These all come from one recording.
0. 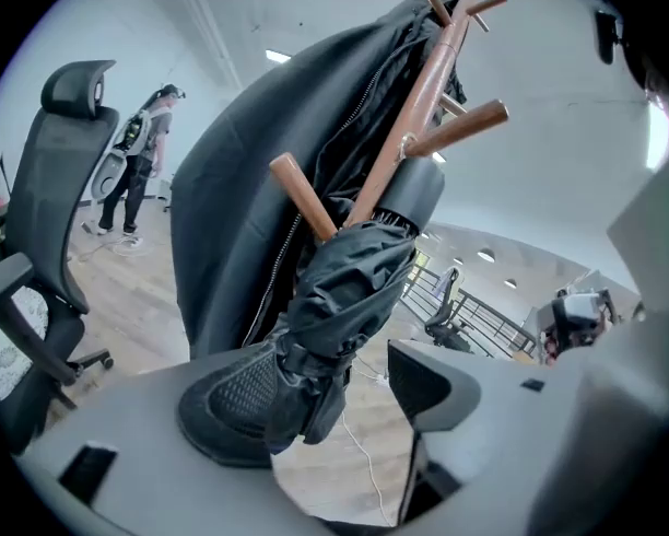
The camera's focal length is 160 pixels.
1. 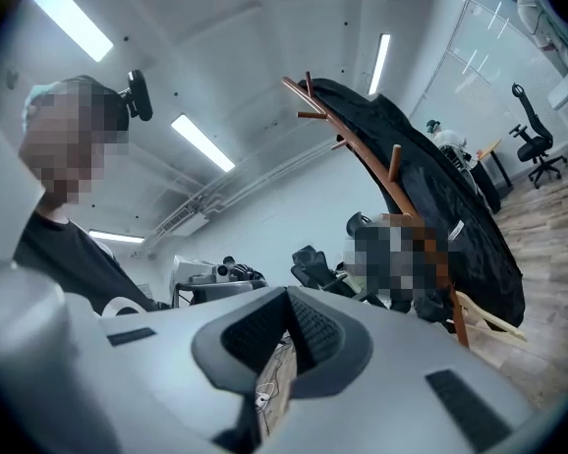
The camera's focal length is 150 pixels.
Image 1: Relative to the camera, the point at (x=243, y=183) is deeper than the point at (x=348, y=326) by 3312 mm.
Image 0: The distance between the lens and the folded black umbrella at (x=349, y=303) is 119 mm.
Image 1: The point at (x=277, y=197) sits 3466 mm from the camera.
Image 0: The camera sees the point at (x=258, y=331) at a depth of 208 mm.
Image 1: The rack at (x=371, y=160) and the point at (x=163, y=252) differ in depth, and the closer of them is the rack at (x=371, y=160).
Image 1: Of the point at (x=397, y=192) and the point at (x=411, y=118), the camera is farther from the point at (x=411, y=118).
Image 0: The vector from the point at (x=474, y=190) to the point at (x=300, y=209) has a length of 4506 mm.
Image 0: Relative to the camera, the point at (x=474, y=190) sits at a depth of 2839 mm.
